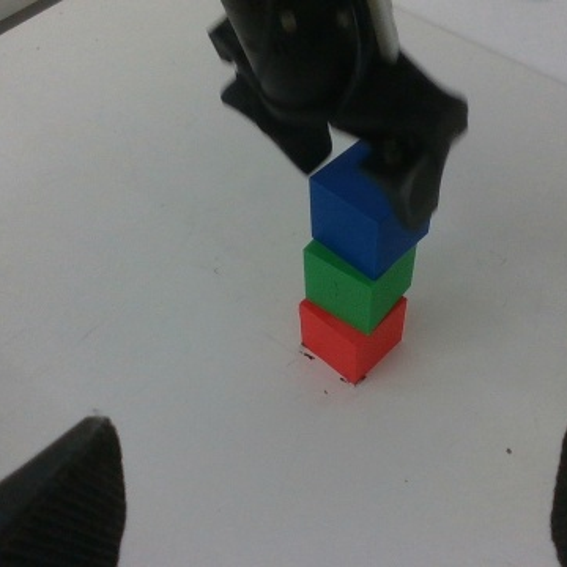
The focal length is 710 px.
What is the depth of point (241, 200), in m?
0.573
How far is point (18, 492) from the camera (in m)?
0.088
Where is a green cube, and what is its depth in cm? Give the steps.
Location: (358, 298)
Endpoints: (306, 285), (405, 290)
Size in the image = √((405 - 306)² + (290 - 285)²) = 99 px
Real size ≈ 6.1 cm
Distance = focal length × real size / size in the image = 710 × 6.1 / 99 = 43.7 cm
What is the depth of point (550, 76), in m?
0.650
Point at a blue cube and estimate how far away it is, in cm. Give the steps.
Location: (358, 229)
Endpoints: (323, 168), (394, 261)
Size in the image = √((394 - 323)² + (261 - 168)²) = 117 px
Real size ≈ 6.3 cm
Distance = focal length × real size / size in the image = 710 × 6.3 / 117 = 38.2 cm
